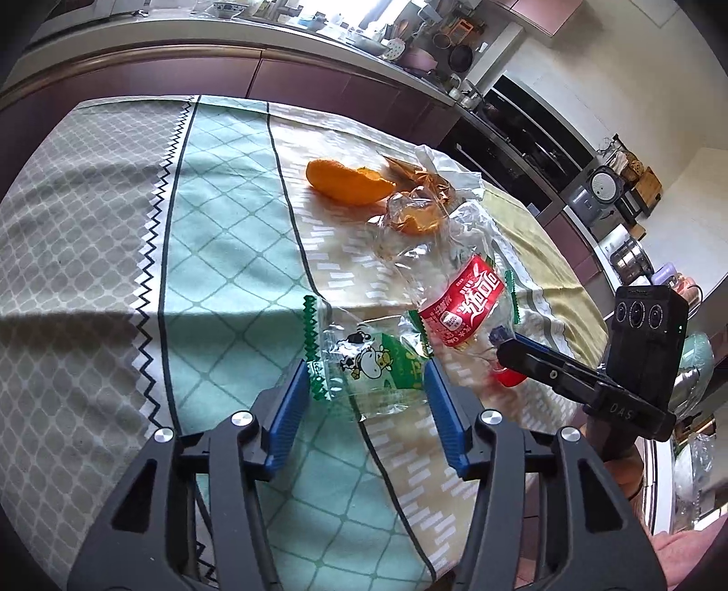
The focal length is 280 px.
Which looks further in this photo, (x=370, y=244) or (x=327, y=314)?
(x=370, y=244)

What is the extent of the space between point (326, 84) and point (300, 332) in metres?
0.77

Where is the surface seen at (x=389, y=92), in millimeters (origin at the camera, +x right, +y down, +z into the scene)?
(85, -764, 866)

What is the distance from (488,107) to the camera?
1.37 metres

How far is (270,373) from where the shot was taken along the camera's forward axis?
0.382 ft

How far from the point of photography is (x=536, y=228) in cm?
58.4

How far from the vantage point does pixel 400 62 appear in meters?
1.32

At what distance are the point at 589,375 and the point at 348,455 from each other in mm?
147

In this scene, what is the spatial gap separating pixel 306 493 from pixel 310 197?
19.1cm

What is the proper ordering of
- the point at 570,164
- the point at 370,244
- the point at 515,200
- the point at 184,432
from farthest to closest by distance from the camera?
the point at 570,164
the point at 515,200
the point at 370,244
the point at 184,432

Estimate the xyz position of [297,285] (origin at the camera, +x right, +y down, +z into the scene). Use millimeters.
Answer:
(-39, -5, 154)

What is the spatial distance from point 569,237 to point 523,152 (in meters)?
0.60

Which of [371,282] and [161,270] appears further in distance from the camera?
[371,282]

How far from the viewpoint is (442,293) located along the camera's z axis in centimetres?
17.2

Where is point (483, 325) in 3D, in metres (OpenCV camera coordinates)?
(0.073, 0.020, 0.164)

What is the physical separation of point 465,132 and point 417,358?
174.9cm

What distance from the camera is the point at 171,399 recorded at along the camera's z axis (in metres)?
0.09

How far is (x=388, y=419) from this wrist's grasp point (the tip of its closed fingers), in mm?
31

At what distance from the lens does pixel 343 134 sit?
306 millimetres

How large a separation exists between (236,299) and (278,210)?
81 millimetres

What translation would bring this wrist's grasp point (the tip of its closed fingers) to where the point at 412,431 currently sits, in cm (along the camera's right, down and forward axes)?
(2.4, 3.8, 0.4)

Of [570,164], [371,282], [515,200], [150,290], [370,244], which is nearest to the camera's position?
[150,290]

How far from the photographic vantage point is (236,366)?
110 mm

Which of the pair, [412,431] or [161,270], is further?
[412,431]

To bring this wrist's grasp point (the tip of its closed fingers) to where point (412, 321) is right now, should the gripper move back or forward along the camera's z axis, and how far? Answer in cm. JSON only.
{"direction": "forward", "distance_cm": 2.7}

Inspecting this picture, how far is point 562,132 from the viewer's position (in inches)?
54.29

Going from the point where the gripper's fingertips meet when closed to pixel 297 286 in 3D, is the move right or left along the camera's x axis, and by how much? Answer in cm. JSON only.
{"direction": "left", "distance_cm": 3.8}
